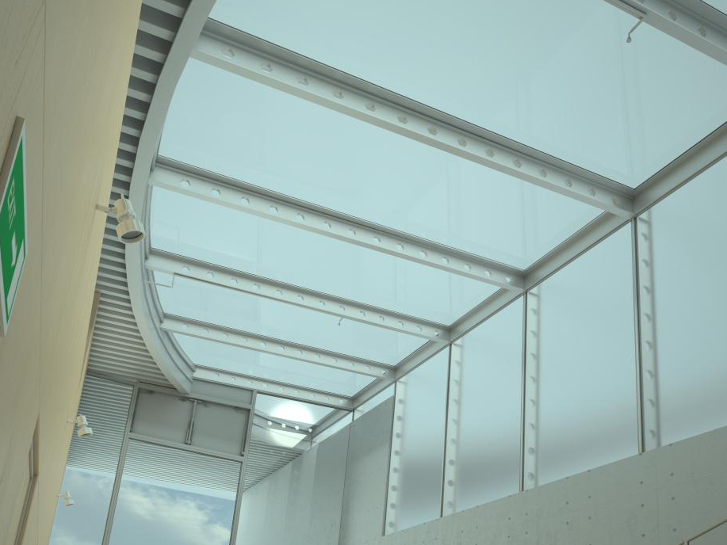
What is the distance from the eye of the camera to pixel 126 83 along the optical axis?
11.9ft

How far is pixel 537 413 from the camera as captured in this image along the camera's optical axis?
749 centimetres

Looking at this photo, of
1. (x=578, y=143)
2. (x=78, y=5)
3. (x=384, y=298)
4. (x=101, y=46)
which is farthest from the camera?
(x=384, y=298)

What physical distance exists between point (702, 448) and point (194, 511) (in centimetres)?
791

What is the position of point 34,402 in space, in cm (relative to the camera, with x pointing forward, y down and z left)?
(188, 35, 93)

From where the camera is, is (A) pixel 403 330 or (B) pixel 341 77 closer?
(B) pixel 341 77

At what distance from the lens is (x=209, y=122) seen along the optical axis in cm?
669

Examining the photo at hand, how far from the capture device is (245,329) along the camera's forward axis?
1038 centimetres

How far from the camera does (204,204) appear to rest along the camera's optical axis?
25.4ft

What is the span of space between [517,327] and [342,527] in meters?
5.19

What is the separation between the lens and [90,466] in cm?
1012

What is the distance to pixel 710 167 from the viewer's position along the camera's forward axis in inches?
259

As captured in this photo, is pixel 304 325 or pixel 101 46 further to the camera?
pixel 304 325

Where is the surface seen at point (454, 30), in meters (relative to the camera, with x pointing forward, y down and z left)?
(5.79, -1.72, -0.67)

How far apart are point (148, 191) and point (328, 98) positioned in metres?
2.37

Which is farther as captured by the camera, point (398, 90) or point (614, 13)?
point (398, 90)

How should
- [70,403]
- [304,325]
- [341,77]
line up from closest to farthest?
1. [70,403]
2. [341,77]
3. [304,325]

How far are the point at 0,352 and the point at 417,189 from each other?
6.50 metres

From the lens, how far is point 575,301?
25.0 ft

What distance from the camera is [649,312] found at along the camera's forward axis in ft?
21.4

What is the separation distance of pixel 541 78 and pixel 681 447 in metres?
3.21

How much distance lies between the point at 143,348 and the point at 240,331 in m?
1.45

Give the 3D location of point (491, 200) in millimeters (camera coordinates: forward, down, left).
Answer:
(7501, -700, -1320)
